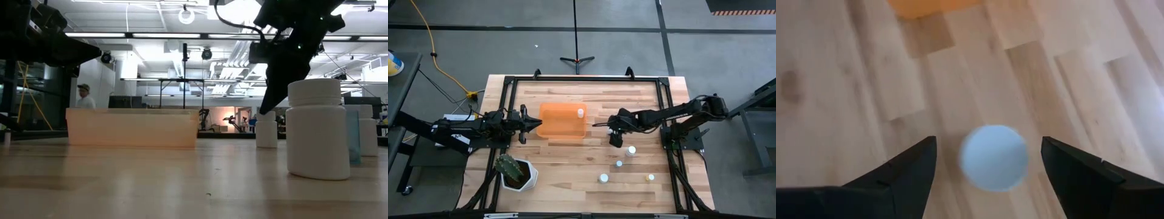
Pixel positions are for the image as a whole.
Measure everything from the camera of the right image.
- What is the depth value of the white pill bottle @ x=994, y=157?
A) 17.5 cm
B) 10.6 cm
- B
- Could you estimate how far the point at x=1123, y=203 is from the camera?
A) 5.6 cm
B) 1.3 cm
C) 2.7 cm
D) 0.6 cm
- A
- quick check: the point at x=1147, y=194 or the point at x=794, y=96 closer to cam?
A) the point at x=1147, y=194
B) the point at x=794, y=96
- A
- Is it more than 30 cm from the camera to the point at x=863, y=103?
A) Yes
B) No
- B
